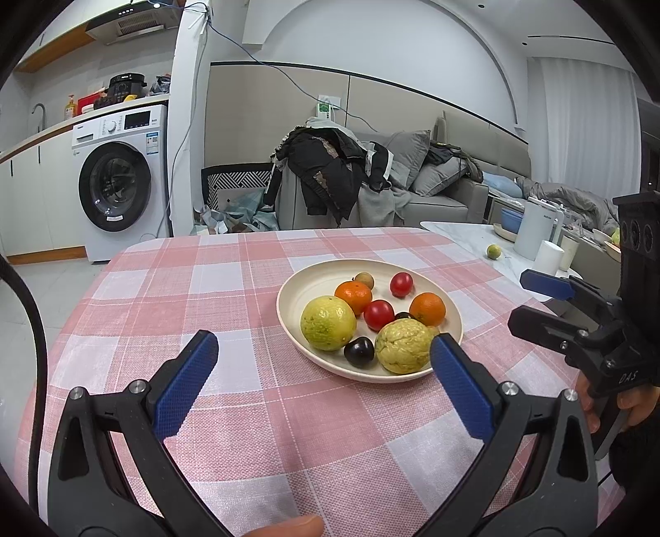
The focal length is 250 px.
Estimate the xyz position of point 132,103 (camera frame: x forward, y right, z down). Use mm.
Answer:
(810, -954, -774)

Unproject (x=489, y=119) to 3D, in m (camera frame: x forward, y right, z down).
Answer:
(2.120, 1.888, -1.590)

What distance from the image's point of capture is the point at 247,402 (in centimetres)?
16.6

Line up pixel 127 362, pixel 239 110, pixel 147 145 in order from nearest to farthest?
1. pixel 127 362
2. pixel 147 145
3. pixel 239 110

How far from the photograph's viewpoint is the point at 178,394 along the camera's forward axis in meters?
0.07

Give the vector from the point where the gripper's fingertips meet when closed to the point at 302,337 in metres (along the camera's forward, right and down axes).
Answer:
(0.099, -0.020, 0.038)

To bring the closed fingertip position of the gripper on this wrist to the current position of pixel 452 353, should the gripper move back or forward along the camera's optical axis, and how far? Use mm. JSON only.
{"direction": "back", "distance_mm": 44}

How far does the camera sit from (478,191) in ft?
4.75

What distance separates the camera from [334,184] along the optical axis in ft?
3.40

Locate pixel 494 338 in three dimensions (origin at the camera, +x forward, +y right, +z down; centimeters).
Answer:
(24.1, 20.2, 9.4)

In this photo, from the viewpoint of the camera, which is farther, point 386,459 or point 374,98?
point 374,98

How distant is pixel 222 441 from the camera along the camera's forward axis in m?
0.13

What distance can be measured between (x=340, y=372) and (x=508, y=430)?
14.5 cm

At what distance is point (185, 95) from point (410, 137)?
4.331 ft

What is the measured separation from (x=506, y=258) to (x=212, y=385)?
90.3 cm

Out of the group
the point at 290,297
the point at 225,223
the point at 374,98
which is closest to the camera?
the point at 290,297

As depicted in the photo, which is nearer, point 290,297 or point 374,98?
point 290,297

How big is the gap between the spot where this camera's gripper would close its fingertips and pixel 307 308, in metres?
0.08

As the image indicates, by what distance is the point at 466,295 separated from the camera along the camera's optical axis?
326 millimetres

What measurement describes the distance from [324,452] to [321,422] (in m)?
0.03

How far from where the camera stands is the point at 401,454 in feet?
0.43

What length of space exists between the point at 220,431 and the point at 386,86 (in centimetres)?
222.5

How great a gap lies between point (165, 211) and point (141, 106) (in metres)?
0.58

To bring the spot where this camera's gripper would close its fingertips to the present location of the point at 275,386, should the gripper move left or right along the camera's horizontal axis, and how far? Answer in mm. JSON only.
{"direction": "left", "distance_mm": 38}

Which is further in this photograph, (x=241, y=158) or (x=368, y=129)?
(x=368, y=129)

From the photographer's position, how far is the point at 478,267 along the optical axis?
1.360 feet

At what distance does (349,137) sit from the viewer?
119.3 centimetres
